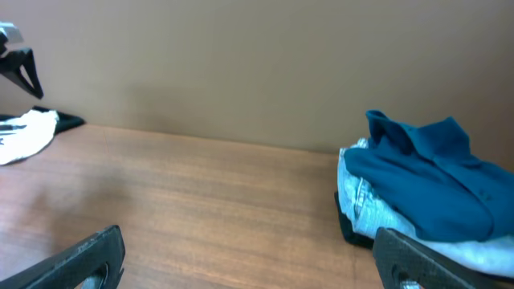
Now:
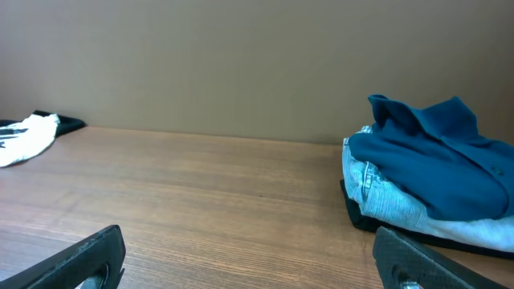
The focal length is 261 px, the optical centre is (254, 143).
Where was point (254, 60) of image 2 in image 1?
[254, 68]
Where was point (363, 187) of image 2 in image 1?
[356, 205]
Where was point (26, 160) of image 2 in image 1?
[25, 159]
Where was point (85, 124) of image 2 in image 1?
[84, 122]
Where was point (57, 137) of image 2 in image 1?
[56, 135]
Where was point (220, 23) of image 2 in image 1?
[222, 30]
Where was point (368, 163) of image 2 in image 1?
[362, 179]
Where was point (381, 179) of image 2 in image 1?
[374, 197]
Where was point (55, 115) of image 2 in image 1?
[54, 111]
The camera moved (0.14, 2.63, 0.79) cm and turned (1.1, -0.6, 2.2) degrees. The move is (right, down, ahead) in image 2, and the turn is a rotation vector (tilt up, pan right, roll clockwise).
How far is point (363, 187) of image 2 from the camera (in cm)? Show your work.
Same point in image 1: (356, 205)
Lens distortion: small
Corrected for the turn = (356, 205) rotated by (-1.1, 0.6, -2.2) degrees = (362, 207)
Disparity in y = 207 - 187 = 20 px
Pixels from centre = 207 - 143 = 64 px
Depth = (focal length * move down - pixels from centre * move ahead) / disparity = (261 * 2.63 - 64 * 0.79) / 20 = (686.43 - 50.56) / 20 = 635.87 / 20 = 31.8 cm
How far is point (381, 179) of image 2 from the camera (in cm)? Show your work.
Same point in image 1: (374, 197)
Lens distortion: small
Corrected for the turn = (374, 197) rotated by (-1.1, 0.6, -2.2) degrees = (380, 198)
Disparity in y = 198 - 179 = 19 px
Pixels from centre = 198 - 143 = 55 px
Depth = (focal length * move down - pixels from centre * move ahead) / disparity = (261 * 2.63 - 55 * 0.79) / 19 = (686.43 - 43.45) / 19 = 642.98 / 19 = 33.8 cm
